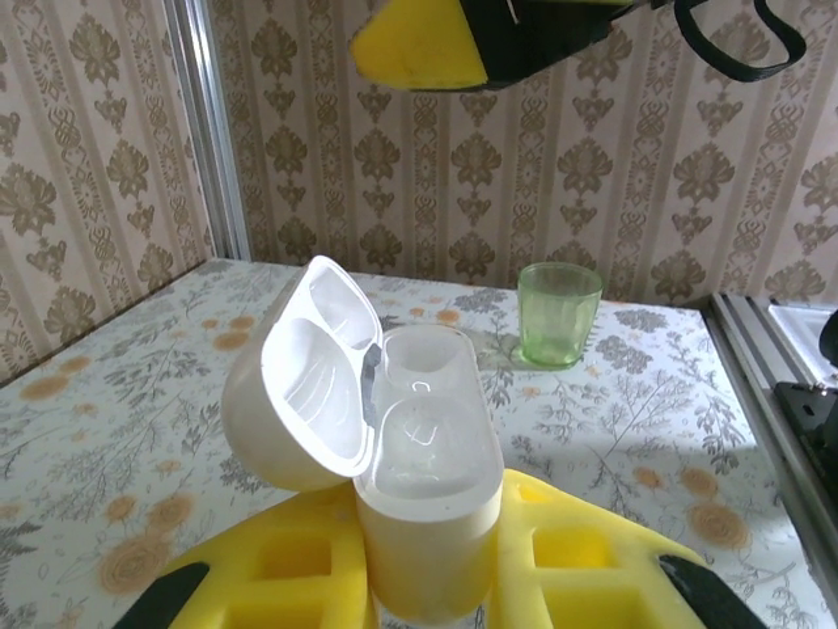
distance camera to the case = 68 millimetres
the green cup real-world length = 109 millimetres
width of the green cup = 74 millimetres
